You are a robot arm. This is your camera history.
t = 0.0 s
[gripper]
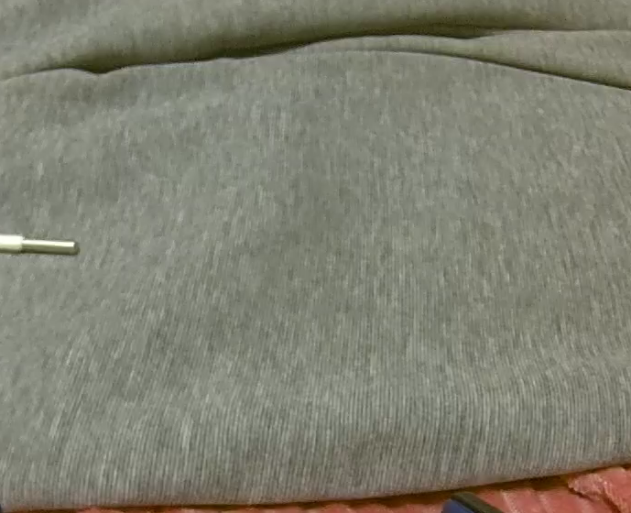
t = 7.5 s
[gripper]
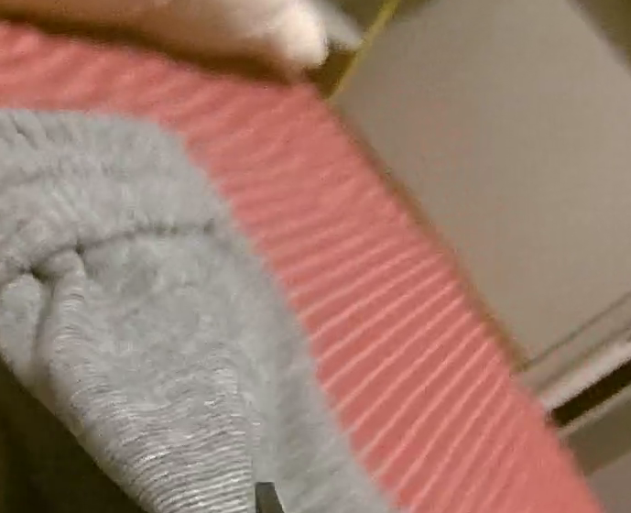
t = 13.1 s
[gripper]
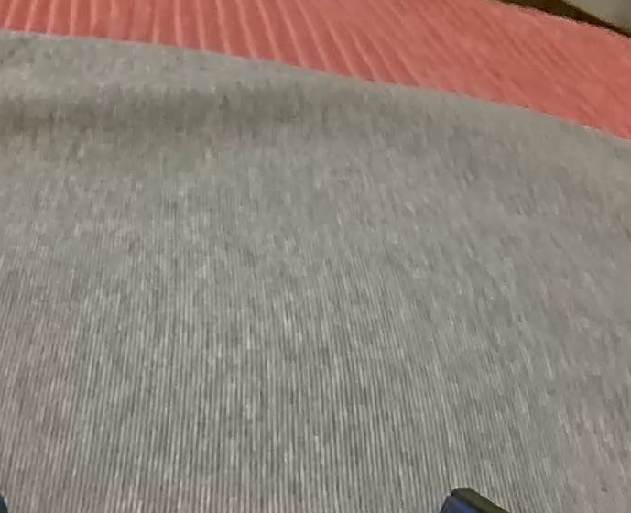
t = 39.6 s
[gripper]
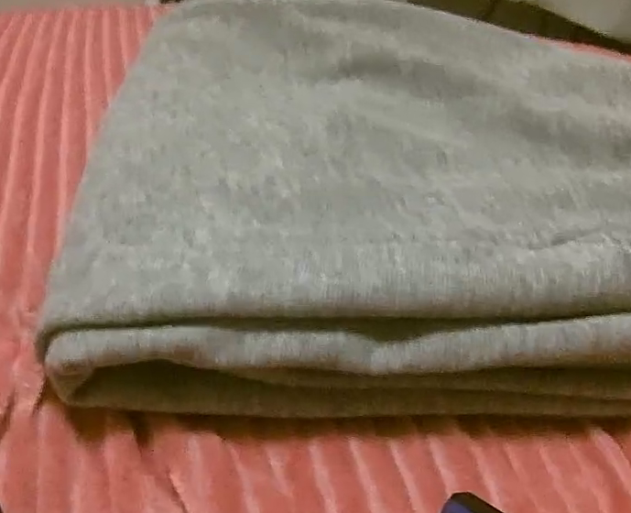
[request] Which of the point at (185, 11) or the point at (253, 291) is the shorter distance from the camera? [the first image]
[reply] the point at (253, 291)
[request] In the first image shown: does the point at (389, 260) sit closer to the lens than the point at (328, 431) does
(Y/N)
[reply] N
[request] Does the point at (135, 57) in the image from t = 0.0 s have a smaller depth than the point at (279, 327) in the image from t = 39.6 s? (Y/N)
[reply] N
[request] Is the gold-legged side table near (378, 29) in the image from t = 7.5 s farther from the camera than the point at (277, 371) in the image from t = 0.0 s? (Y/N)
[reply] Y
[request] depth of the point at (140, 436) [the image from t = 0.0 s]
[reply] approx. 21.8 centimeters
